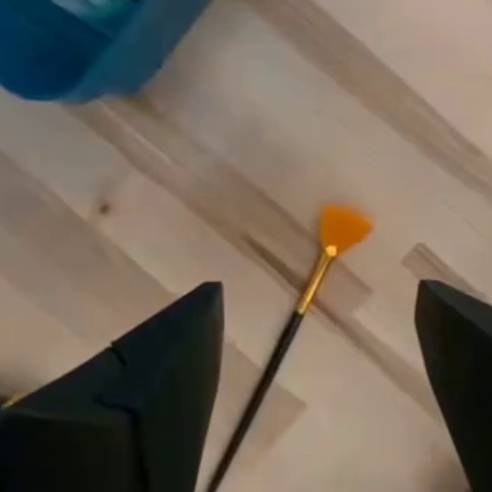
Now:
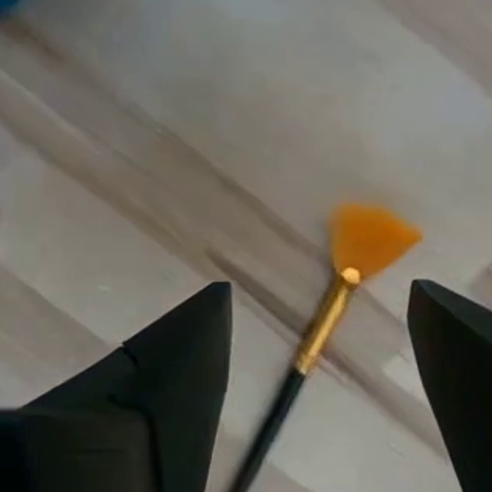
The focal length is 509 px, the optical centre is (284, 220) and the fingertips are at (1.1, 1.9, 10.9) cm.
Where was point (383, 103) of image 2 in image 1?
[350, 146]
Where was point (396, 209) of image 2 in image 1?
[358, 209]
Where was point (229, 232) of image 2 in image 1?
[258, 224]
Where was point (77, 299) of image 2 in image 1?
[158, 265]
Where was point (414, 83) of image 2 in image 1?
[367, 135]
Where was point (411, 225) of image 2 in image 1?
[367, 219]
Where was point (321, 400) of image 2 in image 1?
[311, 335]
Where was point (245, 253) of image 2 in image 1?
[266, 236]
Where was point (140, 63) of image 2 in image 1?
[210, 121]
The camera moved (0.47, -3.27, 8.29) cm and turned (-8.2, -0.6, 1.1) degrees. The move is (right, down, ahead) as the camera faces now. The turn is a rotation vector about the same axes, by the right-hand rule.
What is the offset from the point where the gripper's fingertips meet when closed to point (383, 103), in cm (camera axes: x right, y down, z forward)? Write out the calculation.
In image 1: (350, 146)
Lens distortion: small
With the camera's turn undone = (350, 146) rotated by (8.2, 0.6, -1.1) degrees = (355, 68)
Parallax in y = 68 - 103 = -35 px
Pixels from centre = 68 - 220 = -152 px
Depth = (focal length * move down - pixels from centre * move ahead) / parallax = (509 * (-3.27) - (-152) * 8.29) / (-35) = (-1664.43 - (-1260.08)) / (-35) = -404.35 / (-35) = 11.6 cm
Right of the camera = (x - centre x) * depth / focal length = (383 - 284) * 11.6 / 509 = 2.3 cm
Down from the camera = (y - centre y) * depth / focal length = (103 - 220) * 11.6 / 509 = -2.7 cm
Offset = (right, down, depth) - fingertips = (2.3, -2.7, 11.6) - (1.1, 1.9, 10.9) = (1.2, -4.6, 0.7) cm
If I closed now, would that point be between the fingertips? no
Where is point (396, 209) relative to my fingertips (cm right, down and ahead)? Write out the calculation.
In image 1: (358, 209)
Lens distortion: small
With the camera's turn undone = (358, 209) rotated by (8.2, 0.6, -1.1) degrees = (364, 134)
Parallax in y = 134 - 209 = -75 px
Pixels from centre = 134 - 220 = -86 px
Depth = (focal length * move down - pixels from centre * move ahead) / parallax = (509 * (-3.27) - (-86) * 8.29) / (-75) = (-1664.43 - (-712.94)) / (-75) = -951.49 / (-75) = 12.7 cm
Right of the camera = (x - centre x) * depth / focal length = (396 - 284) * 12.7 / 509 = 2.8 cm
Down from the camera = (y - centre y) * depth / focal length = (209 - 220) * 12.7 / 509 = -0.3 cm
Offset = (right, down, depth) - fingertips = (2.8, -0.3, 12.7) - (1.1, 1.9, 10.9) = (1.7, -2.2, 1.8) cm
If I closed now, would that point be between the fingertips? no
